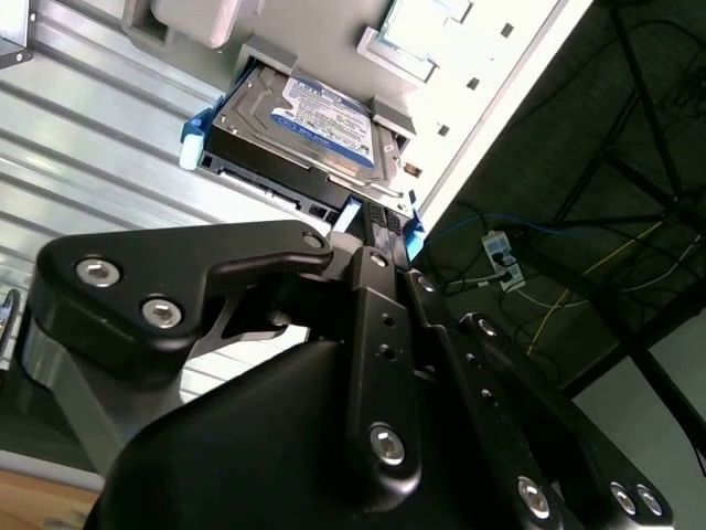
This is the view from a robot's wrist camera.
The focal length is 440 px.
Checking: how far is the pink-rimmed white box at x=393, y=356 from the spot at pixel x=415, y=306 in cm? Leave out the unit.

Pink-rimmed white box not found.

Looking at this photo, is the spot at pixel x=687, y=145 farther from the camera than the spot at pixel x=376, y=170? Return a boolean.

True

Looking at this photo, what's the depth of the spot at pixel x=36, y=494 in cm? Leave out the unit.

109.6

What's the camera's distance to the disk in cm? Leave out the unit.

24.2

